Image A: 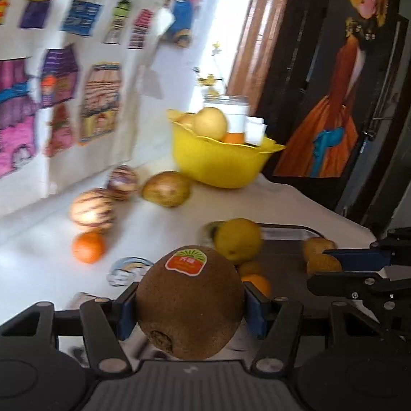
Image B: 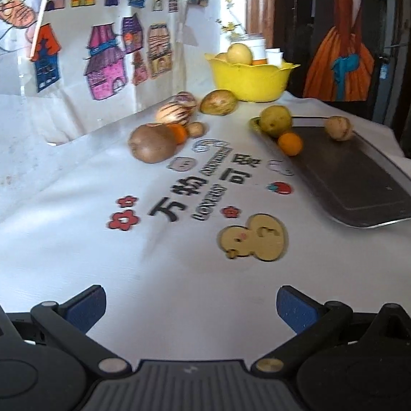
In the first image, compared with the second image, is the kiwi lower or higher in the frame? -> Lower
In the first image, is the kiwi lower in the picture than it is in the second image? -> Yes
